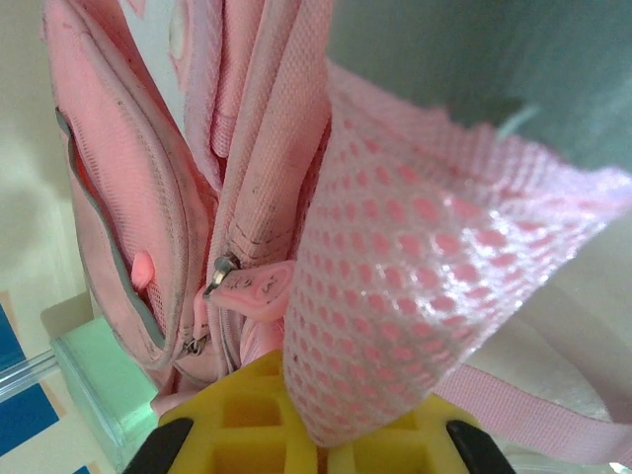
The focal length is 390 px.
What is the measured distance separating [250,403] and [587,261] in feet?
0.419

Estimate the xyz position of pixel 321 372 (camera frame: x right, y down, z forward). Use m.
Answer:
(0.001, 0.021, 0.060)

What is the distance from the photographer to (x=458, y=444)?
0.188 feet

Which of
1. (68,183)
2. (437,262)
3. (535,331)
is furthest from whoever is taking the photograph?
(68,183)

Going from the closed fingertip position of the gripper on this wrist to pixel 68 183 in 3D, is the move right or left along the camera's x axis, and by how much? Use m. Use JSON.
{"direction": "left", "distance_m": 0.380}

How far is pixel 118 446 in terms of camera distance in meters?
0.602

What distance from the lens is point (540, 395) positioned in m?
0.165

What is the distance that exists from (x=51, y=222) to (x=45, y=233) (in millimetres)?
25

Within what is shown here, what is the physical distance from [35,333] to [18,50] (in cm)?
58.2

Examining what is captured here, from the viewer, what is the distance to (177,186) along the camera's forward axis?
15.5cm

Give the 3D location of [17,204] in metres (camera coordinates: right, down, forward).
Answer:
(-0.435, -0.045, 0.563)

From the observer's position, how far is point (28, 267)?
0.653 m

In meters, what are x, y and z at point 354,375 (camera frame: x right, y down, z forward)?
(0.006, 0.021, 0.057)

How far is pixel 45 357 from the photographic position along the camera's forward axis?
84.4cm

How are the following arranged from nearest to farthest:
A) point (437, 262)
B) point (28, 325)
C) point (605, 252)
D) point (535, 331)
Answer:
point (437, 262), point (605, 252), point (535, 331), point (28, 325)

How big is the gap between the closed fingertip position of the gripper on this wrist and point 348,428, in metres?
0.035

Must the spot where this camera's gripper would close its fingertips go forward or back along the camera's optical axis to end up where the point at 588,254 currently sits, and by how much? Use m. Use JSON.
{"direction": "forward", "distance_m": 0.041}

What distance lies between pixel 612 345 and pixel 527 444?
0.184ft

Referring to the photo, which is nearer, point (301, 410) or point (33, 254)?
point (301, 410)

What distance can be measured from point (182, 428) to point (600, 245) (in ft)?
0.461

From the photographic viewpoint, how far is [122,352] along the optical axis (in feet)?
2.172

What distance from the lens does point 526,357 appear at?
164 millimetres

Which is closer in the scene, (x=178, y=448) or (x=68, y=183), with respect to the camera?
(x=178, y=448)

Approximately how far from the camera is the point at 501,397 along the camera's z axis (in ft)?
0.541

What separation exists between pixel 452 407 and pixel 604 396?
123 millimetres

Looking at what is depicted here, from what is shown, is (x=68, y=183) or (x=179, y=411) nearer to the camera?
(x=179, y=411)

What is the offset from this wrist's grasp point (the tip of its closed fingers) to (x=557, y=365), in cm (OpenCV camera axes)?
(9.8, 1.9, 6.3)
